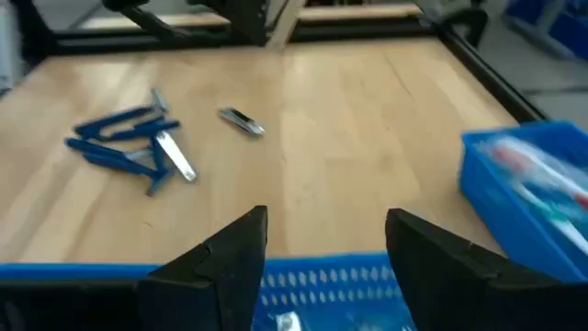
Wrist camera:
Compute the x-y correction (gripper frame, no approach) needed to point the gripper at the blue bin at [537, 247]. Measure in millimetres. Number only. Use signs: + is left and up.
-162, -72
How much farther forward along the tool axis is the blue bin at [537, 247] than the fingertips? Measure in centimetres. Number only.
8.1
